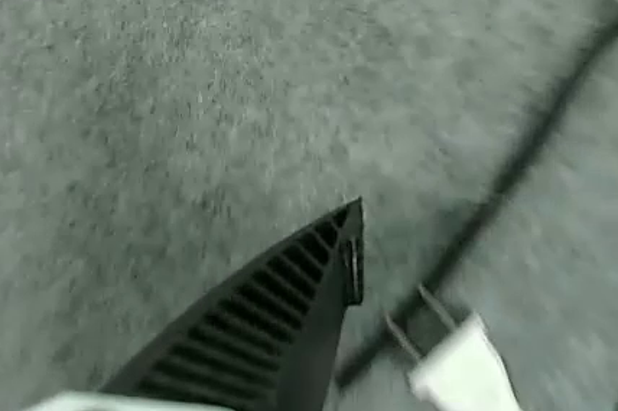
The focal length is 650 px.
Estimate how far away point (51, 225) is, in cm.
22.4
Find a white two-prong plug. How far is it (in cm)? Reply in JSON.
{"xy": [477, 392], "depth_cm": 16.2}
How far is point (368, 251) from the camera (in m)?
0.185
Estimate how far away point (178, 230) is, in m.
0.207
